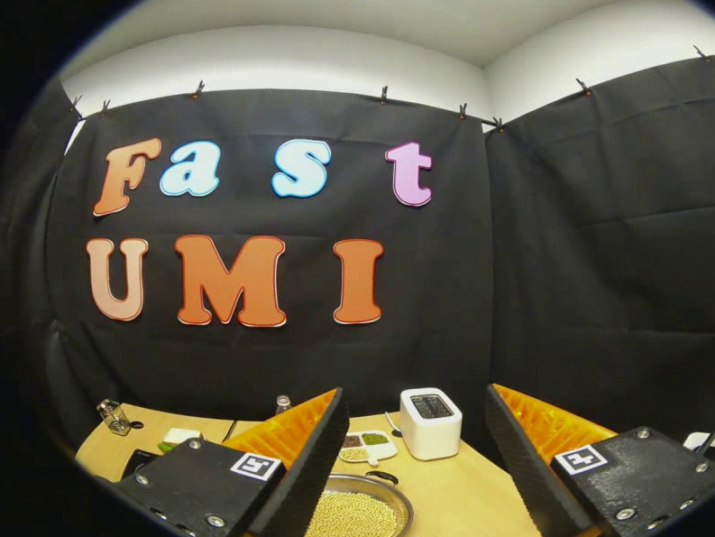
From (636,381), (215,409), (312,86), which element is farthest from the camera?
(312,86)

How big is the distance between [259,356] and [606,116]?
145.2cm

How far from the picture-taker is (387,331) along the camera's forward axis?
949 mm

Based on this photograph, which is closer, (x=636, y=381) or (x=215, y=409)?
(x=636, y=381)

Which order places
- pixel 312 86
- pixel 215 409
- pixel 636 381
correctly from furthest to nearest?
pixel 312 86 → pixel 215 409 → pixel 636 381

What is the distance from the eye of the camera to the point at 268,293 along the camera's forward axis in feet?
2.866

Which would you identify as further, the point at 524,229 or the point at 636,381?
the point at 524,229

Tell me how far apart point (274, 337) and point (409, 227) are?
2.035 feet

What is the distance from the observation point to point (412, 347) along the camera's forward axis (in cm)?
96.8

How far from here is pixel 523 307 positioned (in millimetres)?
940

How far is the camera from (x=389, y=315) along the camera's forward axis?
3.128ft

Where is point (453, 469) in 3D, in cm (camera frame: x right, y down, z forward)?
(19.9, 55.8, 51.1)

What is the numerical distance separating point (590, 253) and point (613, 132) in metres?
0.474

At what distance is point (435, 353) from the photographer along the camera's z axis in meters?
0.987

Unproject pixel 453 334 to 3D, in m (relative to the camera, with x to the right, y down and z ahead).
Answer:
(0.353, 0.283, 1.008)

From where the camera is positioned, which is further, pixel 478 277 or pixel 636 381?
pixel 478 277

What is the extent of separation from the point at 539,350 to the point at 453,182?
2.630 feet

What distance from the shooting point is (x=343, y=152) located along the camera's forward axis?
94.5 centimetres

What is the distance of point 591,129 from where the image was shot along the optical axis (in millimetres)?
614

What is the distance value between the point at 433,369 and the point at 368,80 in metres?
1.488

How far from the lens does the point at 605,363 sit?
0.581 m

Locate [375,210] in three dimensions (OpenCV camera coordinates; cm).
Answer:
(5.8, -22.1, 95.8)

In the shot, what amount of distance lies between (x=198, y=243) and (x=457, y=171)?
1001mm
